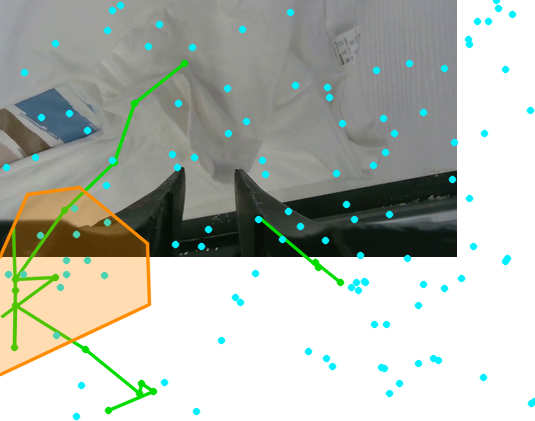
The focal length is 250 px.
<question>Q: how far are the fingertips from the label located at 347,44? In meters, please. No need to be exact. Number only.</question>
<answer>0.14</answer>
